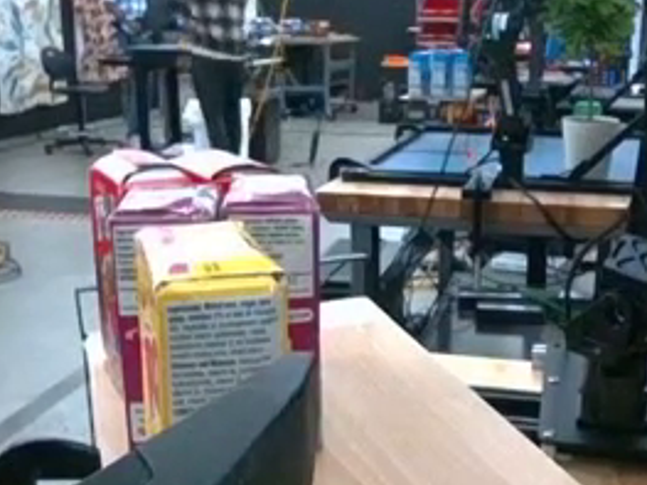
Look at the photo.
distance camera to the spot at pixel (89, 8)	507.9 cm
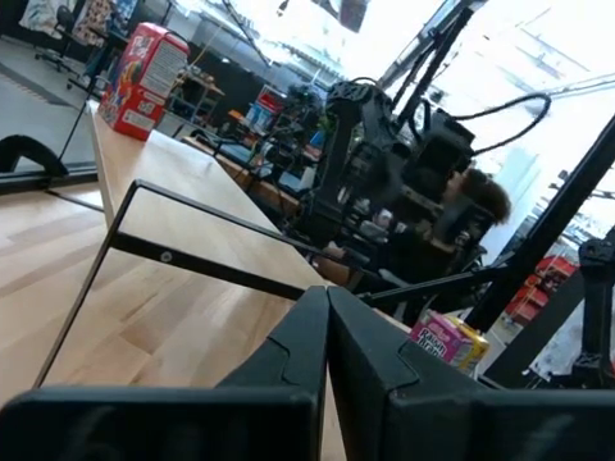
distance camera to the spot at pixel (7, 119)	318.6 cm
